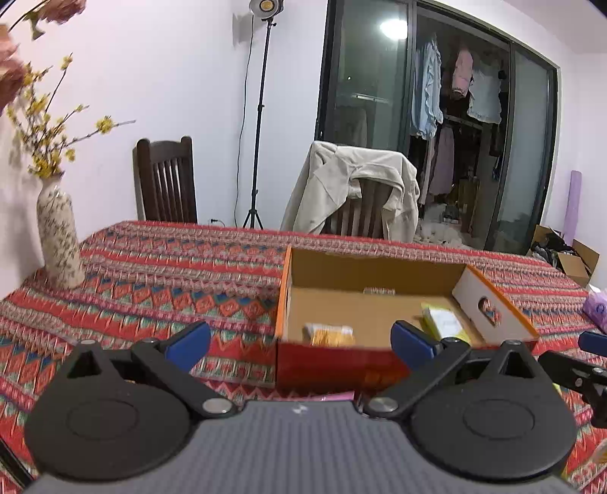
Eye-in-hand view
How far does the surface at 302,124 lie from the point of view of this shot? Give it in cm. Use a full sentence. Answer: The surface at 302,124 lies at roughly 175.4cm from the camera.
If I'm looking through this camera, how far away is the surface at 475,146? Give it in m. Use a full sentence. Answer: The camera sees the surface at 475,146 at a depth of 3.205m.
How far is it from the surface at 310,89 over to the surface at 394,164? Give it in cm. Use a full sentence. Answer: The segment joining the surface at 310,89 and the surface at 394,164 has a length of 94.1cm.
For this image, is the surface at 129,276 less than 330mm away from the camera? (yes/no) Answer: no
